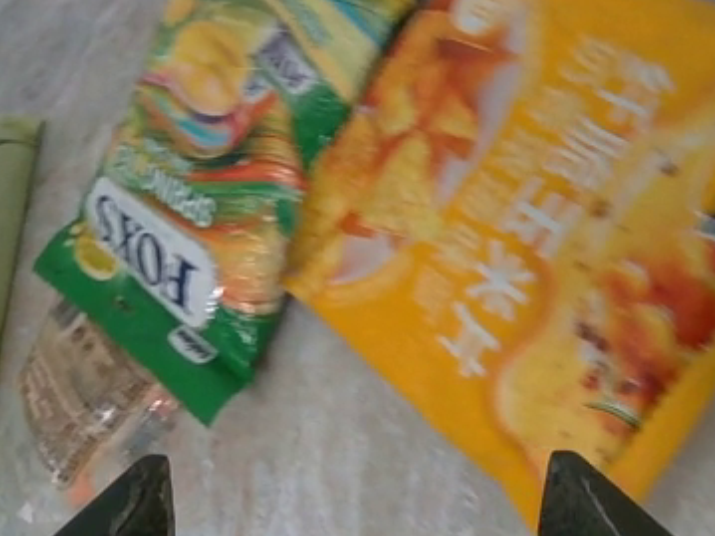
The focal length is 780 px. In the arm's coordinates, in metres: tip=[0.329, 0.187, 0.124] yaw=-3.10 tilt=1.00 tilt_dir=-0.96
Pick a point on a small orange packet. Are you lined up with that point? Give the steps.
Small orange packet: pixel (576, 188)
Where the gripper would land if lowered vertically: (680, 486)
Error right in the picture ≈ -0.006 m
Error up in the picture ≈ 0.066 m
Picture right, in the arm's axes = (cos(yaw), sin(yaw)) = (cos(-3.10), sin(-3.10)) = (-0.999, -0.042)
Picture up, in the arm's axes = (-sin(yaw), cos(yaw)) = (0.042, -0.999)
Move = error right × picture right + error up × picture up = -0.006 × (-0.999, -0.042) + 0.066 × (0.042, -0.999) = (0.009, -0.066) m
New position = tip + move = (0.329, 0.187) + (0.009, -0.066) = (0.338, 0.121) m
Length of the move = √(0.009² + (-0.066)²) = 0.067 m
Lined up (within 0.02 m)? 0.067 ≥ 0.02, so no
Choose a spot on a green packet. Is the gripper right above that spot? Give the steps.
Green packet: pixel (269, 40)
Where the gripper would land if lowered vertically: (680, 486)
Error right in the picture ≈ -0.106 m
Error up in the picture ≈ 0.145 m
Picture right, in the arm's axes = (cos(yaw), sin(yaw)) = (cos(-3.10), sin(-3.10)) = (-0.999, -0.042)
Picture up, in the arm's axes = (-sin(yaw), cos(yaw)) = (0.042, -0.999)
Move = error right × picture right + error up × picture up = -0.106 × (-0.999, -0.042) + 0.145 × (0.042, -0.999) = (0.112, -0.140) m
New position = tip + move = (0.329, 0.187) + (0.112, -0.140) = (0.441, 0.047) m
Length of the move = √(0.112² + (-0.140)²) = 0.179 m
Lined up (within 0.02 m)? 0.179 ≥ 0.02, so no
